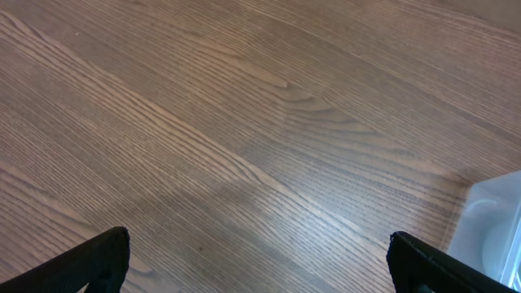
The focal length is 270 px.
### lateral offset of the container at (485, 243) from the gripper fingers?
right by 10 in

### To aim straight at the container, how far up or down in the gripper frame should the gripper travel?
down by 6 in

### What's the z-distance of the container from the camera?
12 in

